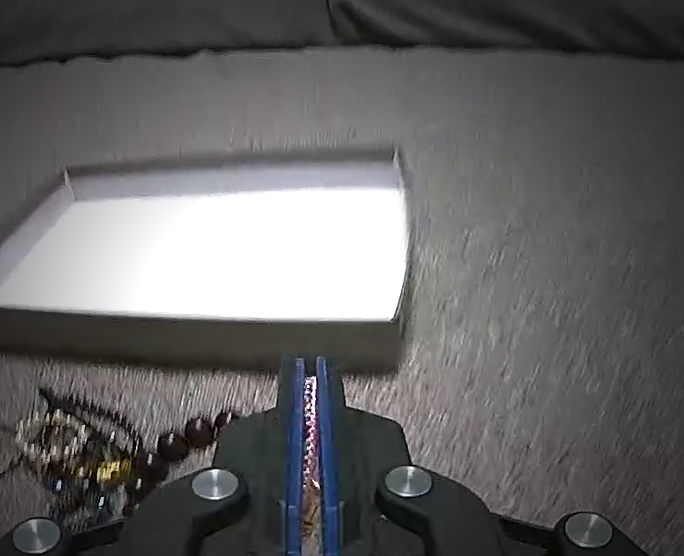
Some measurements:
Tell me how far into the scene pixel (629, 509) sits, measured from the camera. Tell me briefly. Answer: I'd estimate 8.3 inches.
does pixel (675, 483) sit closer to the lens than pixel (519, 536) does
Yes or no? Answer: No
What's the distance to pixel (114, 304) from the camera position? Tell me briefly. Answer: It's 13.8 inches away.
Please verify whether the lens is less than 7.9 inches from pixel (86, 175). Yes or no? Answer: No
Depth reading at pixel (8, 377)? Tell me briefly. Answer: It's about 11.7 inches away.
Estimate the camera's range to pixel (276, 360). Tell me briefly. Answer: It's 11.4 inches away.
